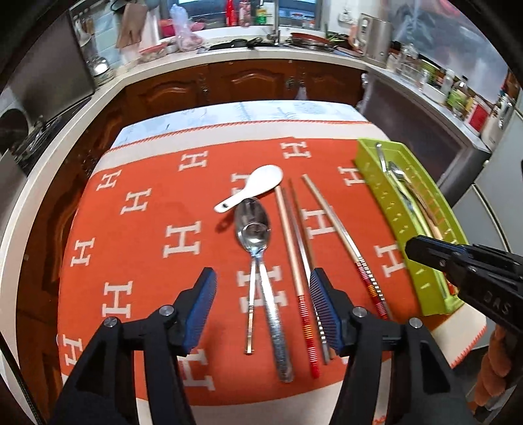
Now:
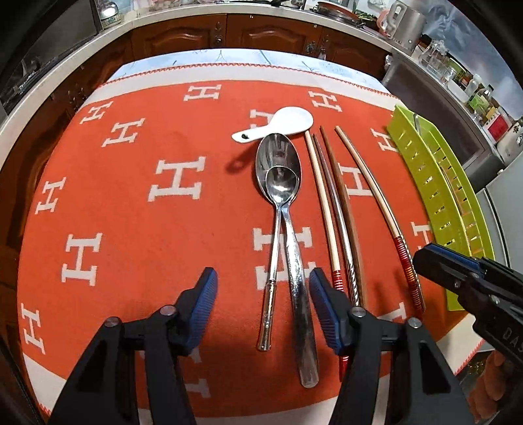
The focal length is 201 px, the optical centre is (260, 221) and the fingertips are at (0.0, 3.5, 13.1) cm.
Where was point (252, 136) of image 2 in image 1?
[230, 203]
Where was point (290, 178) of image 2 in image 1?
[261, 231]
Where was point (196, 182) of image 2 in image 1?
[195, 241]
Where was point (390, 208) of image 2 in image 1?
[351, 239]
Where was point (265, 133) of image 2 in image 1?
[240, 199]
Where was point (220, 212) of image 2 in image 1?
[214, 261]
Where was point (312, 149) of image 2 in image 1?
[281, 202]
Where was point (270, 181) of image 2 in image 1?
[246, 236]
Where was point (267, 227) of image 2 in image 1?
[247, 269]
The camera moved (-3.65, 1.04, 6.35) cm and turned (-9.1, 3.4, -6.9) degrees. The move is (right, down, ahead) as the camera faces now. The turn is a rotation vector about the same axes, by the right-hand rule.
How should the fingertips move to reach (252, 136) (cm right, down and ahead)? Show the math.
Same point in image 1: (230, 203)
Lens distortion: small
With the camera's turn undone = (230, 203) rotated by (9.1, -3.4, 6.9) degrees = (221, 165)
Disparity in x = 221 - 252 = -31 px
Pixels from centre = 221 - 260 = -39 px
Depth = (focal length · move right - pixels from centre · move ahead) / disparity = (201 · (-3.65) - (-39) · 6.35) / (-31) = (-733.65 - (-247.65)) / (-31) = -486 / (-31) = 15.7 cm
Right of the camera ≈ -0.6 cm
Down from the camera ≈ -7.1 cm
From the fingertips = (right, down, depth) - fingertips = (-0.6, -7.1, 15.7) - (0.0, 3.5, 13.1) = (-0.6, -10.6, 2.6) cm
If I closed now, would that point be between the fingertips? no
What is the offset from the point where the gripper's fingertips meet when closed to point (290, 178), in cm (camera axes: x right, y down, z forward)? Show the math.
Same point in image 1: (261, 231)
Lens distortion: small
With the camera's turn undone = (261, 231) rotated by (9.1, -3.4, 6.9) degrees = (250, 198)
Disparity in x = 250 - 290 = -40 px
Pixels from centre = 250 - 260 = -10 px
Depth = (focal length · move right - pixels from centre · move ahead) / disparity = (201 · (-3.65) - (-10) · 6.35) / (-40) = (-733.65 - (-63.5)) / (-40) = -670.15 / (-40) = 16.8 cm
Right of the camera = (x - centre x) · depth / focal length = (290 - 260) · 16.8 / 201 = 2.5 cm
Down from the camera = (y - centre y) · depth / focal length = (178 - 221) · 16.8 / 201 = -3.6 cm
From the fingertips = (right, down, depth) - fingertips = (2.5, -3.6, 16.8) - (0.0, 3.5, 13.1) = (2.5, -7.1, 3.7) cm
If I closed now, would that point be between the fingertips? no
